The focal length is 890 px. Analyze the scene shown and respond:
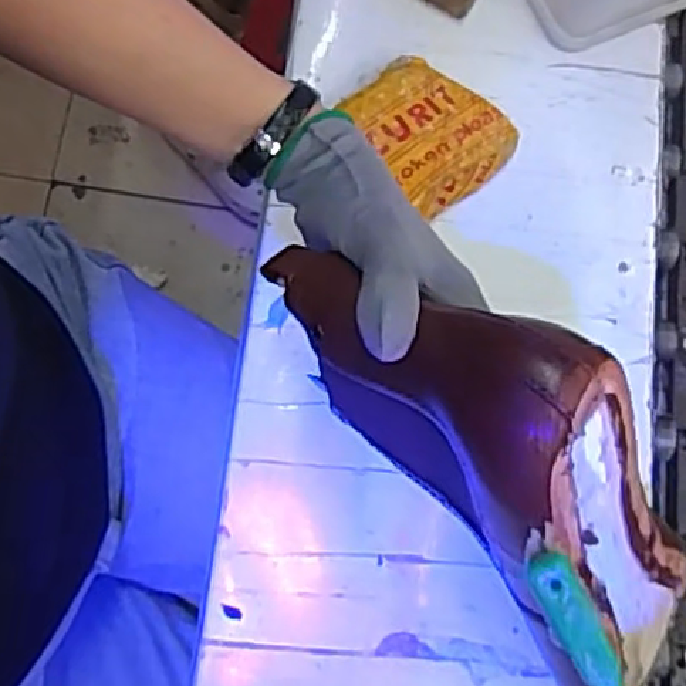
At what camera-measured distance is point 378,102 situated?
0.506 meters

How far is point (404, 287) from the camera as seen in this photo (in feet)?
1.093

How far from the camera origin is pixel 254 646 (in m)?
0.495

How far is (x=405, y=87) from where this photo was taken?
0.508 metres

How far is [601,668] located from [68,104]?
1.170m

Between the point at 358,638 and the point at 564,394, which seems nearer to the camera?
the point at 564,394

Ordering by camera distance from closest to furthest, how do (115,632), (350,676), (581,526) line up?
(581,526) < (350,676) < (115,632)

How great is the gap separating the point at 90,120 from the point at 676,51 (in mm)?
925

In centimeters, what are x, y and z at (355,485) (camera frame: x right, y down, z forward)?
(0.6, 7.3, 50.7)

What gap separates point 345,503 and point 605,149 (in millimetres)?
258

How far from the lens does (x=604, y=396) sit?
31.7cm

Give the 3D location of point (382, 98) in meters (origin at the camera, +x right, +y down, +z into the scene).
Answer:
(0.023, -0.143, 0.506)

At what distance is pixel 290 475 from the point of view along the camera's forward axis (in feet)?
1.656

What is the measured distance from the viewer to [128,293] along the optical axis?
596mm

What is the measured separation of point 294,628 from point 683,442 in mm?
254

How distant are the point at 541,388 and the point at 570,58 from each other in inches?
12.23

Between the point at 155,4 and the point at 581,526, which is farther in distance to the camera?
the point at 155,4

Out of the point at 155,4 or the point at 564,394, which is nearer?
the point at 564,394

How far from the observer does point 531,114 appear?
538mm

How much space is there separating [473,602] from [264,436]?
0.139 meters

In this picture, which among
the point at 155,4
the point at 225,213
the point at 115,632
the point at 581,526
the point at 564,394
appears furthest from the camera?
the point at 225,213

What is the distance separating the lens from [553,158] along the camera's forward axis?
1.763ft

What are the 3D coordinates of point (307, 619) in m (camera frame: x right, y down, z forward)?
(-0.019, 0.138, 0.499)
